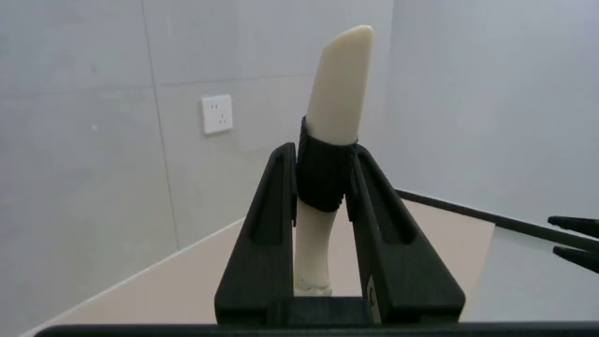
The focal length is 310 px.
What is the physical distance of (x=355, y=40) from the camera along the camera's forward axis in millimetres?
92

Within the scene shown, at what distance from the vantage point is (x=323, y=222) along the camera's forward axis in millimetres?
117
